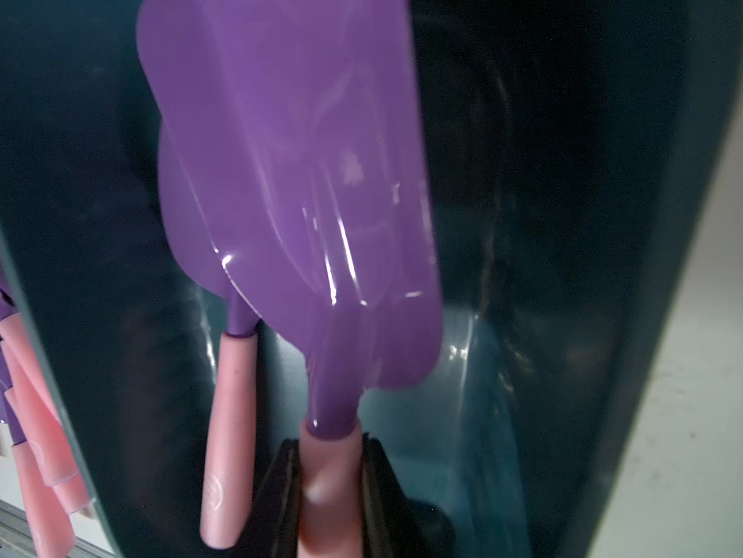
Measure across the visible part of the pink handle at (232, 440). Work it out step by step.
Real size ≈ 2.1 cm
Endpoints: (207, 438), (254, 443)
Size in pixels = √((254 − 207)² + (443 − 438)²) = 47 px
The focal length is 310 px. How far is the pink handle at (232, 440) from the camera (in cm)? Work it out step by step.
Distance from the camera = focal length × real size / size in pixels = 310 × 2.1 / 47 = 13.9 cm
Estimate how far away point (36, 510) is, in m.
0.261
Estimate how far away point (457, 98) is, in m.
0.098
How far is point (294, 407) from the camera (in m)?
0.158
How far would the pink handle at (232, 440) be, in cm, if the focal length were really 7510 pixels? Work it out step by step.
Distance from the camera = focal length × real size / size in pixels = 7510 × 2.1 / 47 = 335.6 cm
